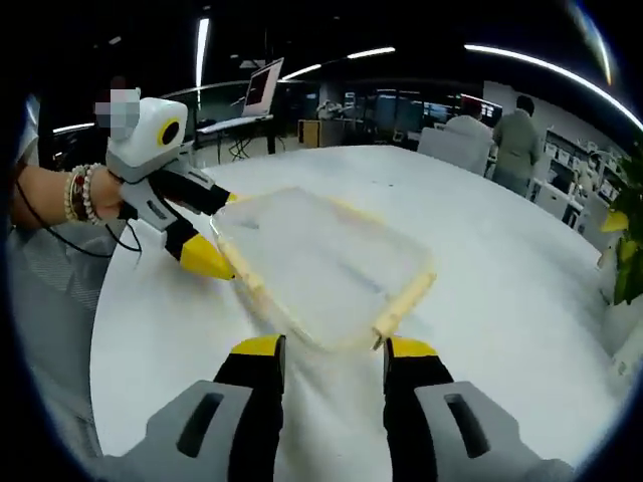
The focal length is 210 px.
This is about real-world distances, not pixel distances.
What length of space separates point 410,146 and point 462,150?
418.0 centimetres

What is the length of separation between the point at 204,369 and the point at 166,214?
5.14 inches

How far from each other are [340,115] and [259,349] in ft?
20.569

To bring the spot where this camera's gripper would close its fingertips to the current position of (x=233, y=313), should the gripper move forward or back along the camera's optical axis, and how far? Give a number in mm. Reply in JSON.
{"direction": "forward", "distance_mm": 46}

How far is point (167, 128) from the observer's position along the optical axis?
0.382 feet

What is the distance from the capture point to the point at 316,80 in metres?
4.804

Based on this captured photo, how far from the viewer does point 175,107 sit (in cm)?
11.4

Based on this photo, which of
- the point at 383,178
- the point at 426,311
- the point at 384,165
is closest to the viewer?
the point at 426,311

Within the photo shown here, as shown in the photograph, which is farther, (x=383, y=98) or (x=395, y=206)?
(x=383, y=98)

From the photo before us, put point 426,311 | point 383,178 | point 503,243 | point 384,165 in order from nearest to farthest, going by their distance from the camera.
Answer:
1. point 426,311
2. point 503,243
3. point 383,178
4. point 384,165

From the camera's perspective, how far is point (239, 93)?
14.965ft

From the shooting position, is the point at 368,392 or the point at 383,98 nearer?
the point at 368,392

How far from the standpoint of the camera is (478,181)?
0.652 m

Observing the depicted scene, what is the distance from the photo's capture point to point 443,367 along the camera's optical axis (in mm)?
69

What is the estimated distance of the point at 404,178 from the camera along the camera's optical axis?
1.768 feet

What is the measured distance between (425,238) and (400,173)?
1.186 ft

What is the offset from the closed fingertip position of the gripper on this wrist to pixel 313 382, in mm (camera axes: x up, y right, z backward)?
(-43, -22, -1)

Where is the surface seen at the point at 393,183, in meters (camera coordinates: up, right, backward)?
(0.151, 0.157, -0.493)

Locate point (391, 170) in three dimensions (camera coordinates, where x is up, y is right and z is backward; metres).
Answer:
(0.226, 0.187, -0.600)

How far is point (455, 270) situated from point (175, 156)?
349 millimetres

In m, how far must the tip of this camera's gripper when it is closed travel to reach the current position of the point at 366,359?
0.040

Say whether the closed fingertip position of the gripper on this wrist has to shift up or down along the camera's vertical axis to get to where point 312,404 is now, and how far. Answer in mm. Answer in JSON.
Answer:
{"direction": "down", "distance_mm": 53}

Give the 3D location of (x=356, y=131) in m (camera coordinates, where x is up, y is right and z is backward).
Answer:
(3.053, 0.711, -5.106)

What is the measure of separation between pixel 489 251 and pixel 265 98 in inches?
33.77

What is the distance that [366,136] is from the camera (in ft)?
16.557

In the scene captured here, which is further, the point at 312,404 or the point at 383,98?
the point at 383,98

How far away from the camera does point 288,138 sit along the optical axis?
5.445 m
